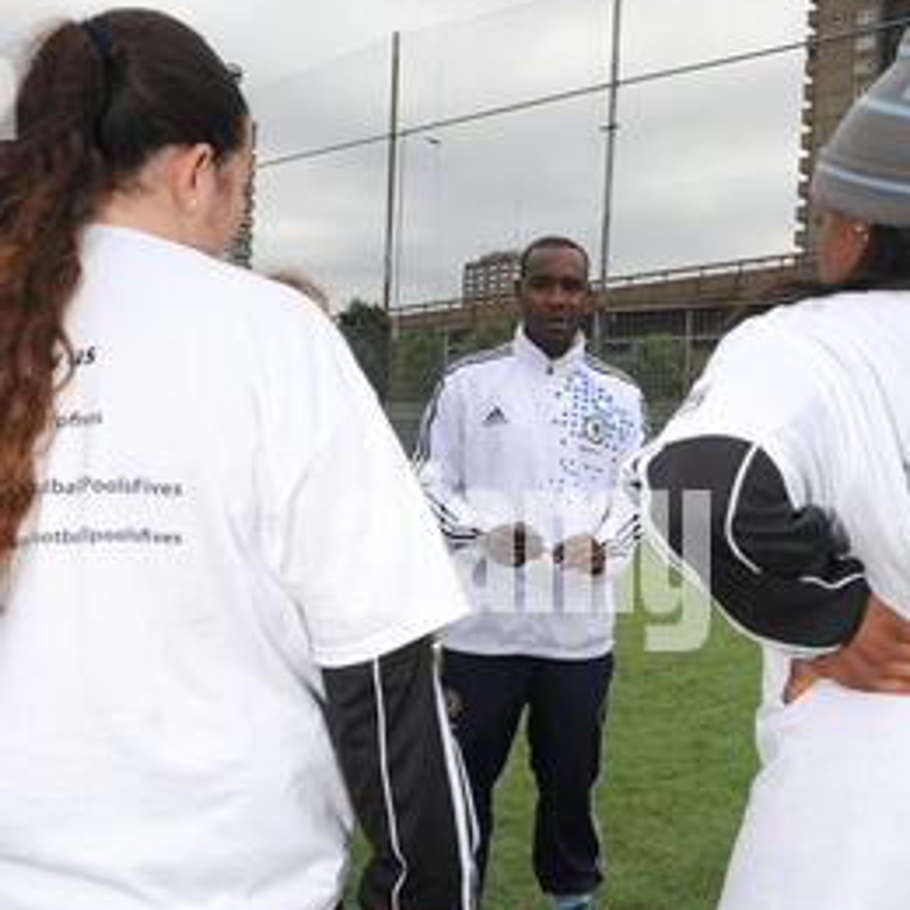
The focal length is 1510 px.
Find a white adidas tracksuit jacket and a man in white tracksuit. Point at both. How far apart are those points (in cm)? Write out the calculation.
White adidas tracksuit jacket: at (537, 481), depth ~ 339.0 cm
Man in white tracksuit: at (537, 575), depth ~ 333.4 cm
Offset across the image ~ 21.4 cm
Depth offset = 339.0 - 333.4 = 5.6 cm
Total distance = sqrt(offset across the image**2 + depth offset**2) = sqrt(21.4**2 + 5.6**2) = 22.1 cm
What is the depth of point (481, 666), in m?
3.30
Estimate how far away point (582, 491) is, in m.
3.42
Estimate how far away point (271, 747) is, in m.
1.61
